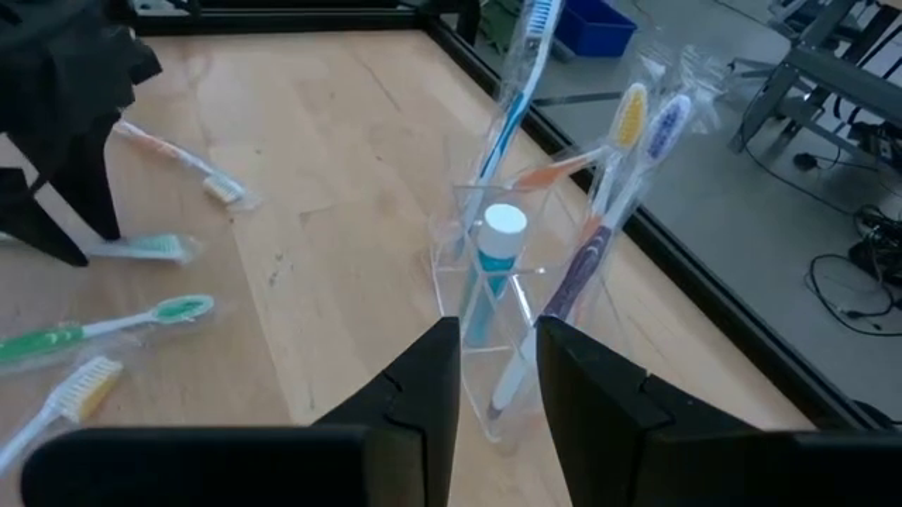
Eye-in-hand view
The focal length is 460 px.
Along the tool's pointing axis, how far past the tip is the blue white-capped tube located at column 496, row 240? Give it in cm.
12.5
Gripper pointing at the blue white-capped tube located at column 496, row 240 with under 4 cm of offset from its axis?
Yes.
